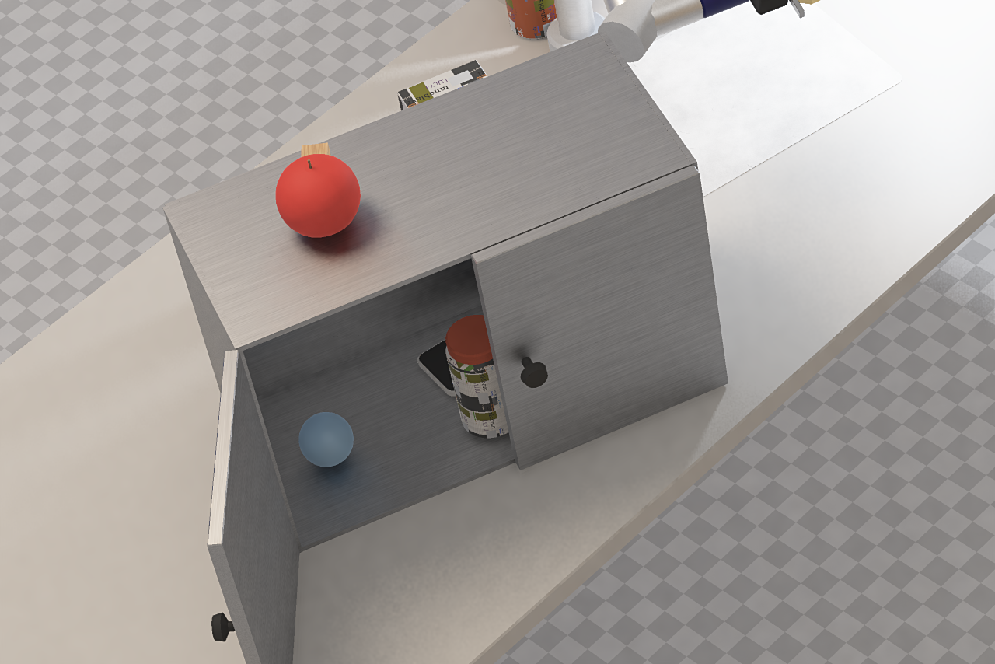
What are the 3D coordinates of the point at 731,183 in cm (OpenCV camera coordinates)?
(25.8, -16.3, 351.1)

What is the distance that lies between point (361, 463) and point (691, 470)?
1.125ft

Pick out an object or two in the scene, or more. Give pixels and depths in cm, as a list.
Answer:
- jar (475, 378): 322.5 cm

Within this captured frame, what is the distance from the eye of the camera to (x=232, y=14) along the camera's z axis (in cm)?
476.6

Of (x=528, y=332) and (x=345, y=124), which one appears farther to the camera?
(x=345, y=124)

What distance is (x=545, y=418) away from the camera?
3232 mm

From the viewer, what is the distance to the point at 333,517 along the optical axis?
3.26m

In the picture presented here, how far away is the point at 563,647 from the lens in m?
3.88

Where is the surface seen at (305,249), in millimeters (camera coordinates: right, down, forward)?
(-186, -80, 3092)

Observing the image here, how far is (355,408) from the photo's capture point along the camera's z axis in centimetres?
335.6

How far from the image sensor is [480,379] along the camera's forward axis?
322.6 cm

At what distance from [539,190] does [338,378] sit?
403mm

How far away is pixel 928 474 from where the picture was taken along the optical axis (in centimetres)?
397.6

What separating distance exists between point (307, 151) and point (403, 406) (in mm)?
338

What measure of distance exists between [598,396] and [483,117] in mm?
309

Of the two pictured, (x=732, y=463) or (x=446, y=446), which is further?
(x=732, y=463)

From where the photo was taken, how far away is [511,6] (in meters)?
3.69
